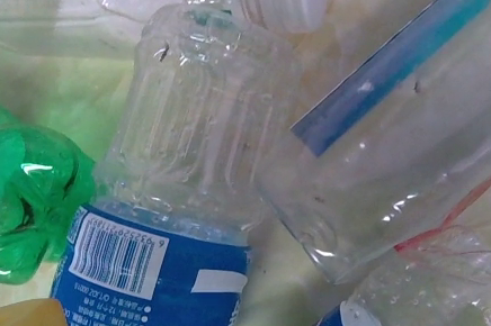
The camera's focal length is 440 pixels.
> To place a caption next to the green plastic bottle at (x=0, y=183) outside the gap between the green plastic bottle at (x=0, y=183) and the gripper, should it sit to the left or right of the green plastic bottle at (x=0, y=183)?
left
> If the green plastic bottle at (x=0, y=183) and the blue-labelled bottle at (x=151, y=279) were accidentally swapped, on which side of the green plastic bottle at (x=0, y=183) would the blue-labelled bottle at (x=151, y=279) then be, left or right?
left
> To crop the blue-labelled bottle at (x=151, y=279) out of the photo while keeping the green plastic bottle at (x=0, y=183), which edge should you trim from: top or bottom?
bottom
